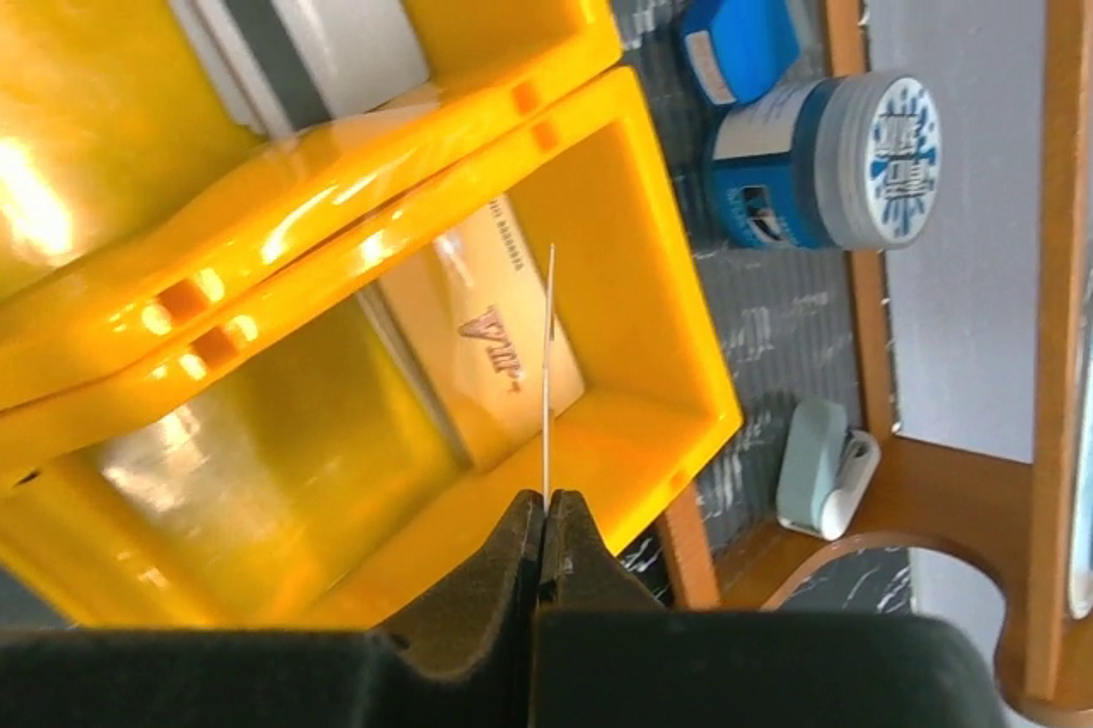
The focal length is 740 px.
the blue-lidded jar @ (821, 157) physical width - 60 mm
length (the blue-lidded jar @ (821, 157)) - 88 mm
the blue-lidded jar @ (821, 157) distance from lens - 262 mm
